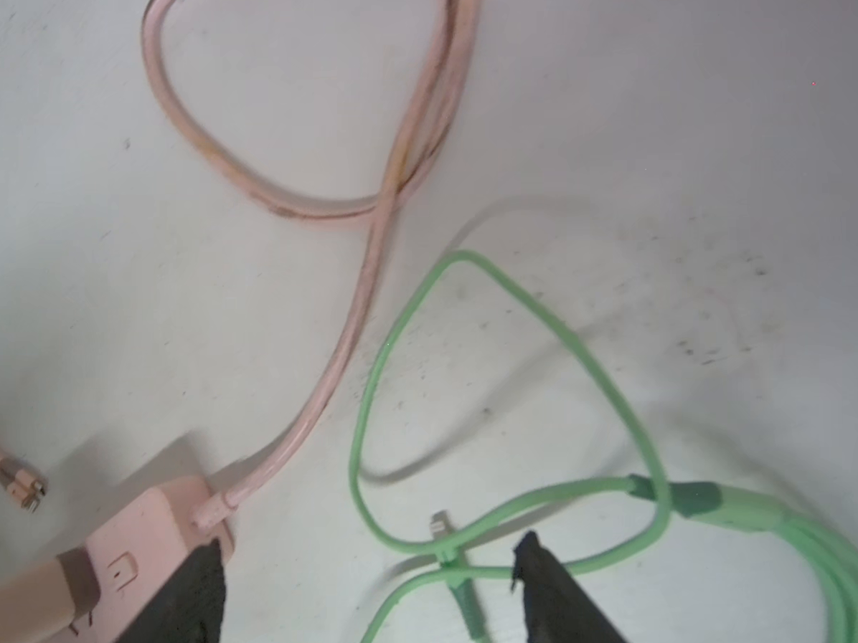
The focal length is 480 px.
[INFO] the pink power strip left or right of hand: left
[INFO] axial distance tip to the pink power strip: 3 inches
